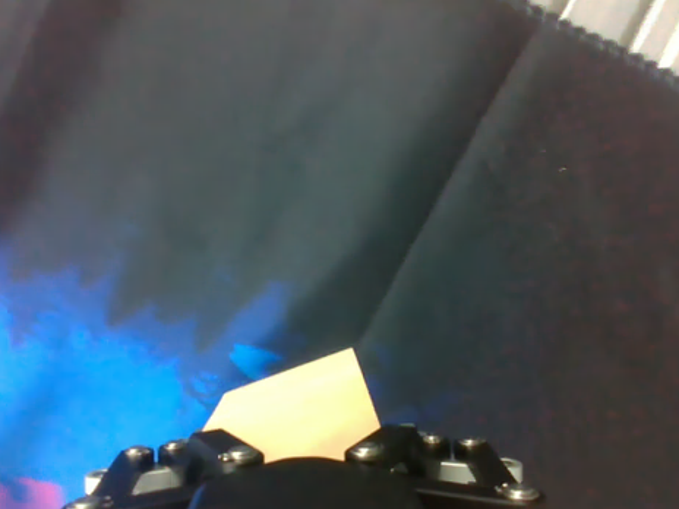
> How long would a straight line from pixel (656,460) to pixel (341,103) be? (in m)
Roughly 0.294 metres.
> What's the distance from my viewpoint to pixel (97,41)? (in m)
That's 0.382 metres.
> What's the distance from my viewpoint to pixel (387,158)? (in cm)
Close to 39.6 centimetres.
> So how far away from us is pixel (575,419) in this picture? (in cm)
Approximately 41.6 centimetres.
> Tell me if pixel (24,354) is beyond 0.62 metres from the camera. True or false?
false
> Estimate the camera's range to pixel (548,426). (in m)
Roughly 0.416 metres.
